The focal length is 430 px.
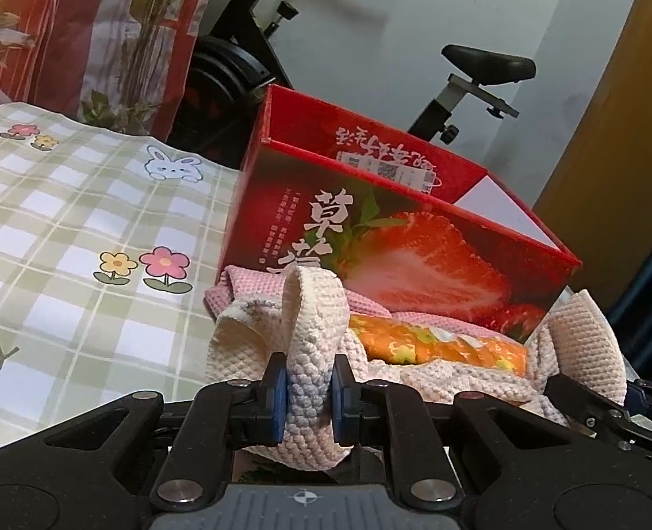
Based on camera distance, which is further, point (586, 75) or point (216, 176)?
point (586, 75)

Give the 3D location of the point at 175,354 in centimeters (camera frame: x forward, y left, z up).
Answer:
(26.6, 9.8, -5.9)

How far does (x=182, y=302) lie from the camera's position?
30.8cm

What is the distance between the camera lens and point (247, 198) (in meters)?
0.294

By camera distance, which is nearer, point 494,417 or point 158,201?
point 494,417

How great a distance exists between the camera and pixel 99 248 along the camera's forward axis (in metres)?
0.316

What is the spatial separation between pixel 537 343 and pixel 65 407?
27.9cm

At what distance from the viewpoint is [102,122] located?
737 mm

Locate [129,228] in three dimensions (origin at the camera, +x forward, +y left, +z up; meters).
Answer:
(0.357, 0.175, 0.033)

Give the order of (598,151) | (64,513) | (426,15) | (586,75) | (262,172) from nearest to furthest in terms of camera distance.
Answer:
(64,513)
(262,172)
(598,151)
(586,75)
(426,15)

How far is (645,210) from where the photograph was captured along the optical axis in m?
0.738

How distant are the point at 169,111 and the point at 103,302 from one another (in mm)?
841

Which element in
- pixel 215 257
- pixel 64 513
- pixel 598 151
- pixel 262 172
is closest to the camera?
pixel 64 513

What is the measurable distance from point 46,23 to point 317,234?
20.90 inches

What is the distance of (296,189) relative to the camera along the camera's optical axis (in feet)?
0.957

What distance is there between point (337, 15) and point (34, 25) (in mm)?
1002

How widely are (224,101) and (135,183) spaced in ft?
2.442

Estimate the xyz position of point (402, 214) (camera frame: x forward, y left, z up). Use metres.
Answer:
(0.309, -0.056, 0.037)

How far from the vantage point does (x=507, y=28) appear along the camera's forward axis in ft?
3.736

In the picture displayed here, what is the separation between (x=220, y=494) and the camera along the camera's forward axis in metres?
0.059

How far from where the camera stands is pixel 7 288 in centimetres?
24.0

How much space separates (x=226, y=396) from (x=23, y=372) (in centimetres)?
18.8

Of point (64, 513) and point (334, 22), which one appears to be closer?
point (64, 513)
